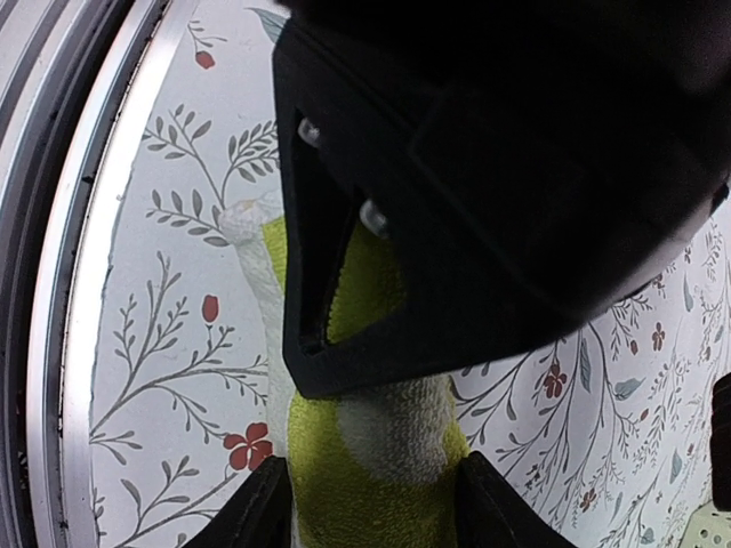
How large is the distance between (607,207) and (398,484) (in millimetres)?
76

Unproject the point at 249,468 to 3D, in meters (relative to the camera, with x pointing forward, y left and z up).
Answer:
(0.118, 0.040, -0.068)

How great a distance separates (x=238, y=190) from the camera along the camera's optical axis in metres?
0.120

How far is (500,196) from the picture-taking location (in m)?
0.027

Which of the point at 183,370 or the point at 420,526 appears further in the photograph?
the point at 183,370

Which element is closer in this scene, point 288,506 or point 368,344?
point 368,344

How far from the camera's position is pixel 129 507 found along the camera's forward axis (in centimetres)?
10.3

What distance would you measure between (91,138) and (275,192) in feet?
0.266

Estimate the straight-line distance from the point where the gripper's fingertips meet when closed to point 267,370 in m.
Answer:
0.048

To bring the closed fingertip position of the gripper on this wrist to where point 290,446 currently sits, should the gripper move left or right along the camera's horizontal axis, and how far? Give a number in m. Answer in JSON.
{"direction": "left", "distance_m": 0.021}

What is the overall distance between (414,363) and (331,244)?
3.7cm

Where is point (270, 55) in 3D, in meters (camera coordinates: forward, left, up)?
(0.124, 0.035, 0.078)

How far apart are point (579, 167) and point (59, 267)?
0.160 meters

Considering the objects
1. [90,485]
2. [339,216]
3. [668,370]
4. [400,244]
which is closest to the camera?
[400,244]

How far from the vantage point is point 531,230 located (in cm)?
2.5

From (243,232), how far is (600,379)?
17.9cm

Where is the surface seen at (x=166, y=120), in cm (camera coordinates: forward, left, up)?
(11.3, 6.8, 5.1)

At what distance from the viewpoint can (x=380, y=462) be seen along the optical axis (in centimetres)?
7.8

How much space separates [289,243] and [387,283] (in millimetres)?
22

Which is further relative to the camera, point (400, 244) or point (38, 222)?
point (38, 222)

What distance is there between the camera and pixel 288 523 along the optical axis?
8.8 cm

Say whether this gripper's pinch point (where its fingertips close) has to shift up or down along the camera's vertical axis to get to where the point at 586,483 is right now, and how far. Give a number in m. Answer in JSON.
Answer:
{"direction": "down", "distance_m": 0.064}

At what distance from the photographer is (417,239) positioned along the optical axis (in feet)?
0.131

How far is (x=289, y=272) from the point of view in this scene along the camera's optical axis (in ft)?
0.277

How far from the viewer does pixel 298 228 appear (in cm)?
7.6

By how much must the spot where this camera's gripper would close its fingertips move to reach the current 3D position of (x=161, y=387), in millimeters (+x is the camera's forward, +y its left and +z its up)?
(17, 68, 15)

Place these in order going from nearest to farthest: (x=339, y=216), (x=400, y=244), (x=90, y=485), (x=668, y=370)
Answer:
(x=400, y=244), (x=339, y=216), (x=90, y=485), (x=668, y=370)
